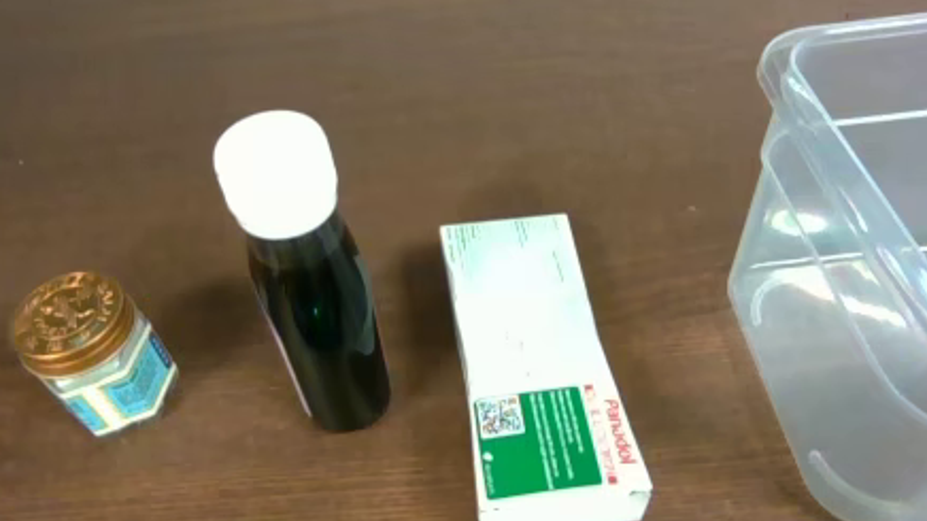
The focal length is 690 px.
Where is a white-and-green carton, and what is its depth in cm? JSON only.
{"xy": [562, 475], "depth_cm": 20.2}
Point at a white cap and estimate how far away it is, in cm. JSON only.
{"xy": [275, 156], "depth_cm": 17.5}
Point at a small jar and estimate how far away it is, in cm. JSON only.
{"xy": [86, 339], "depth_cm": 22.5}
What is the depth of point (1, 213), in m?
0.351
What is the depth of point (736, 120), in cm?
34.1
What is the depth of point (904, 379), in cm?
17.2
